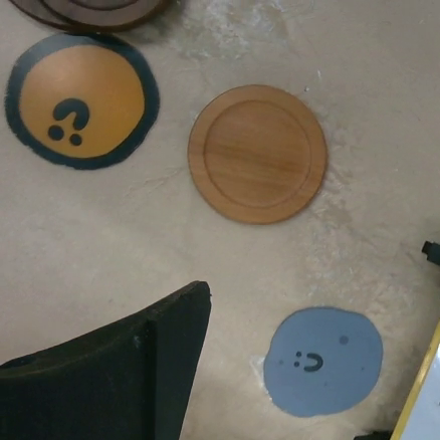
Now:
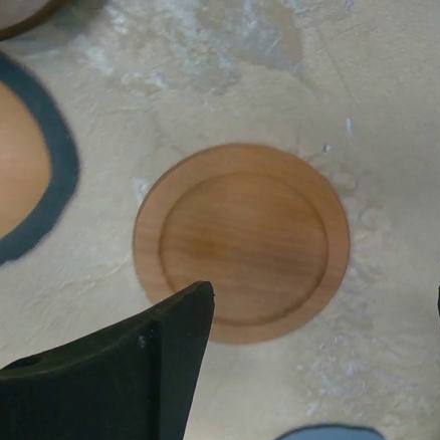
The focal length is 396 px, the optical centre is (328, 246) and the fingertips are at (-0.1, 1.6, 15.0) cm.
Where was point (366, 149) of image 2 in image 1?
[332, 89]
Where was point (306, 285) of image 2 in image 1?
[299, 179]
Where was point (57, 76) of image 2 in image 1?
[152, 53]
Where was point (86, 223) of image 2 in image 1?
[161, 140]
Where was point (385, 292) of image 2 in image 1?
[357, 192]
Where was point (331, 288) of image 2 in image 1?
[315, 180]
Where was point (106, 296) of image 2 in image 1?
[171, 189]
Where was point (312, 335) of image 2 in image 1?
[307, 225]
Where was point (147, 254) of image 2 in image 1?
[196, 154]
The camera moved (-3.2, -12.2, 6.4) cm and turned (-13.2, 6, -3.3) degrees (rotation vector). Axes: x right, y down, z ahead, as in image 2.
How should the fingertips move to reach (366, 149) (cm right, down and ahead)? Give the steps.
In image 1: (332, 89)
Lens distortion: small
Corrected for the turn = (332, 89) rotated by (13.2, -6, 3.3) degrees = (301, -31)
Disparity in y = -31 − 149 = -180 px
Pixels from centre = -31 − 246 = -277 px
Depth = (focal length × move down − pixels from centre × move ahead) ÷ disparity = (396 × (-12.2) − (-277) × 6.4) ÷ (-180) = (-4831.2 − (-1772.8)) ÷ (-180) = -3058.4 ÷ (-180) = 17.0 cm
Right of the camera = (x − centre x) × depth ÷ focal length = (366 − 328) × 17.0 ÷ 396 = 1.6 cm
Down from the camera = (y − centre y) × depth ÷ focal length = (149 − 246) × 17.0 ÷ 396 = -4.2 cm
From the fingertips = (right, down, depth) − fingertips = (1.6, -4.2, 17.0) − (-0.1, 1.6, 15.0) = (1.7, -5.8, 2.0) cm
Between the fingers? no
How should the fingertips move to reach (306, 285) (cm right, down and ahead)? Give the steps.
In image 1: (299, 179)
Lens distortion: small
Corrected for the turn = (299, 179) rotated by (13.2, -6, 3.3) degrees = (260, 75)
Disparity in y = 75 − 285 = -210 px
Pixels from centre = 75 − 246 = -171 px
Depth = (focal length × move down − pixels from centre × move ahead) ÷ disparity = (396 × (-12.2) − (-171) × 6.4) ÷ (-210) = (-4831.2 − (-1094.4)) ÷ (-210) = -3736.8 ÷ (-210) = 17.8 cm
Right of the camera = (x − centre x) × depth ÷ focal length = (306 − 328) × 17.8 ÷ 396 = -1.0 cm
Down from the camera = (y − centre y) × depth ÷ focal length = (285 − 246) × 17.8 ÷ 396 = 1.8 cm
From the fingertips = (right, down, depth) − fingertips = (-1.0, 1.8, 17.8) − (-0.1, 1.6, 15.0) = (-0.9, 0.2, 2.8) cm
Between the fingers? no
